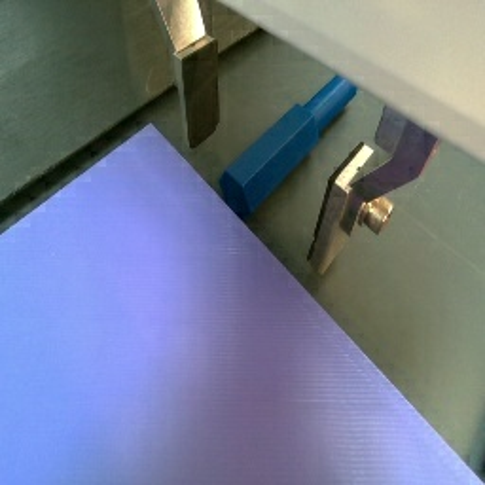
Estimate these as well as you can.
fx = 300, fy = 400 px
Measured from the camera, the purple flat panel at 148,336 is 68 millimetres away.
